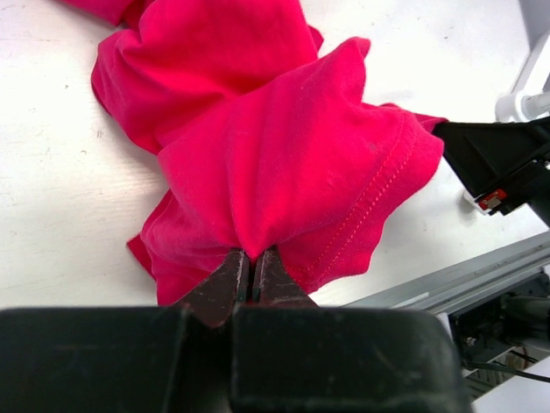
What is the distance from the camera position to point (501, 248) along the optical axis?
473 millimetres

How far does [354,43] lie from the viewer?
0.492 feet

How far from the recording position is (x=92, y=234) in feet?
0.896

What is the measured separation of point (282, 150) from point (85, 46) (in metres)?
0.249

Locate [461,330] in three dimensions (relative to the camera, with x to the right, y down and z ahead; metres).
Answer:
(0.228, 0.151, 0.419)

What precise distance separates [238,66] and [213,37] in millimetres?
25

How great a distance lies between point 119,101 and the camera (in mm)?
258

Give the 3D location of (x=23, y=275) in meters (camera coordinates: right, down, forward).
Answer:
(-0.188, 0.052, 0.251)

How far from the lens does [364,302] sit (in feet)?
1.220

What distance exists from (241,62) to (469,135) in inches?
7.85

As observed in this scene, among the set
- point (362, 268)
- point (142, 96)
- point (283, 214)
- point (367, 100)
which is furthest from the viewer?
point (367, 100)

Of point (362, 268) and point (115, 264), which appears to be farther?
point (115, 264)

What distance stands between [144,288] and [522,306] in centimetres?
44.0

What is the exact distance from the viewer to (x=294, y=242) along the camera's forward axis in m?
0.139

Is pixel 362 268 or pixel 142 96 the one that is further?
pixel 142 96

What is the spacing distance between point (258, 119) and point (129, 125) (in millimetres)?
154

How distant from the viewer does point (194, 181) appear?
15.6 centimetres

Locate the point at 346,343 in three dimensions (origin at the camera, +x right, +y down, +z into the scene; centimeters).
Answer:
(0.7, 1.3, 3.2)

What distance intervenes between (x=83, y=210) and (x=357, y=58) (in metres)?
0.237

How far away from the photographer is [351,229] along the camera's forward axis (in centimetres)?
13.9

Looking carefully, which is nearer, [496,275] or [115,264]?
[115,264]

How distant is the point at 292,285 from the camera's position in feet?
0.312

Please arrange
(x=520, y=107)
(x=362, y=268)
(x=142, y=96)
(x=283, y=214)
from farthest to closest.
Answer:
1. (x=520, y=107)
2. (x=142, y=96)
3. (x=362, y=268)
4. (x=283, y=214)
